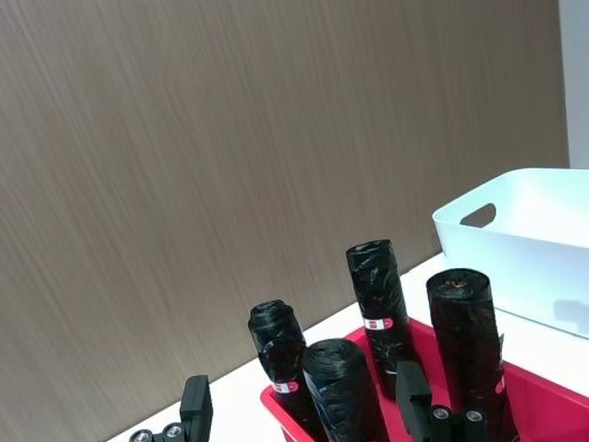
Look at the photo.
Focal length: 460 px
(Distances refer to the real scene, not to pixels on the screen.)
how far is it point (x=470, y=15) to point (x=343, y=6)
Round it. Reply in plain English.
9 inches or so.
How far apart, point to point, are point (x=135, y=147) and point (x=96, y=38)? Round it. Reply in plain English.
roughly 5 inches
I need to know: is point (x=411, y=216) nearer the camera than point (x=232, y=137) is?
No
Can you tell how far point (x=349, y=297) is from the camera? Round it. Reply in plain English.
Its depth is about 27 inches.
farther from camera: point (x=470, y=15) or point (x=96, y=38)? Reply in plain English.
I think point (x=470, y=15).
